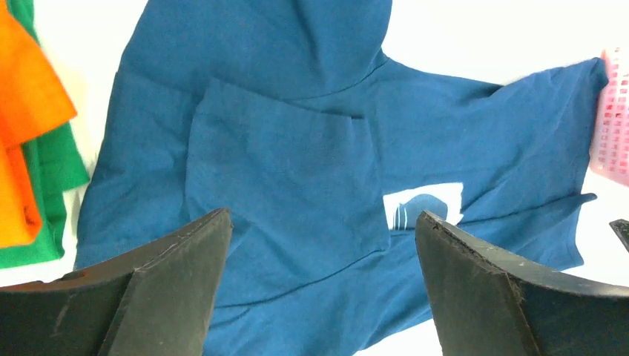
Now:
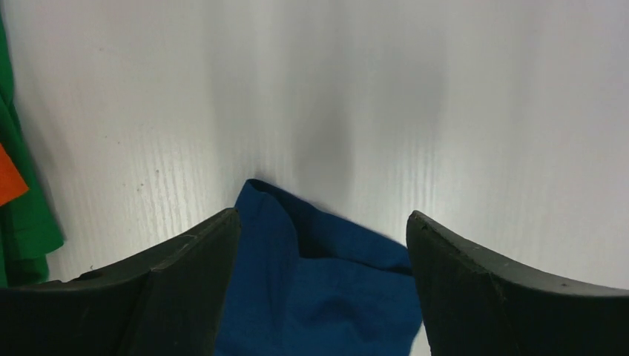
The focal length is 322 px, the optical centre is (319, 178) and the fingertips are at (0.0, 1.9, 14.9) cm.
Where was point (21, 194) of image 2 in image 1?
[65, 121]
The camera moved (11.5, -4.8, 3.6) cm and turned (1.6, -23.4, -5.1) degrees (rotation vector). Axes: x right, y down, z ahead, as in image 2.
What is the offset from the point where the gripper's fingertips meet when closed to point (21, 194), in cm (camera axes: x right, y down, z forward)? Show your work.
Match in image 1: (65, 121)
Lens distortion: small
Corrected for the turn = (65, 121) rotated by (-1.6, 23.4, 5.1) degrees = (238, 127)
Shift in x = 238 - 21 = 217 px
Pixels from centre = 238 - 319 = -81 px
Depth = (focal length * move right - pixels from centre * move ahead) / shift = (322 * 11.5 - (-81) * 3.6) / 217 = (3703 - (-291.6)) / 217 = 3994.6 / 217 = 18.4 cm
Right of the camera ~ -17.4 cm
Down from the camera ~ 1.0 cm
From the fingertips = (right, down, depth) - fingertips = (-17.4, 1.0, 18.4) - (0.0, 1.9, 14.9) = (-17.4, -0.9, 3.5) cm
Between the fingers? no
